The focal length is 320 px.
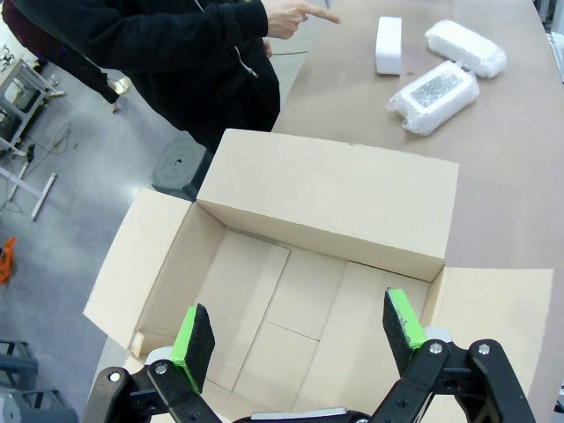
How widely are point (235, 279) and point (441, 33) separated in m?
0.616

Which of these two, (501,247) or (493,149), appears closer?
(501,247)

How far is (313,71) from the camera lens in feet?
2.100

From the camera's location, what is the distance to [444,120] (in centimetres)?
48.1

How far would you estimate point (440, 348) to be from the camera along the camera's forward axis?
8.7 cm

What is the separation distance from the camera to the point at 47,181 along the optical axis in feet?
8.241

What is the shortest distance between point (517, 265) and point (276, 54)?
2.150 meters

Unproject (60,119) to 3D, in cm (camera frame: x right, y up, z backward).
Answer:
(-255.6, 110.2, -294.2)

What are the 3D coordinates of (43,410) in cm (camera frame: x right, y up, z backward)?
(-141.4, -116.1, -123.5)

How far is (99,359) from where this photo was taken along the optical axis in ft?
5.114

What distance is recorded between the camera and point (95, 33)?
41.8cm

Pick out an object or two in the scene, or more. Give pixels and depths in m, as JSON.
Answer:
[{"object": "cardboard box", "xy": [291, 282], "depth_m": 0.471}]

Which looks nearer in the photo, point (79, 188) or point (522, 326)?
point (522, 326)

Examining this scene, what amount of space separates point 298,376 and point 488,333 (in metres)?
0.267

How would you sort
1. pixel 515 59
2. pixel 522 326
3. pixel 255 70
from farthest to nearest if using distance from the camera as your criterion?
pixel 255 70
pixel 515 59
pixel 522 326

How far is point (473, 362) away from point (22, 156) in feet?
14.576

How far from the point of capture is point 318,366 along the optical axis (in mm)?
409

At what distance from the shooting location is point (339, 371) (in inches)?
15.62
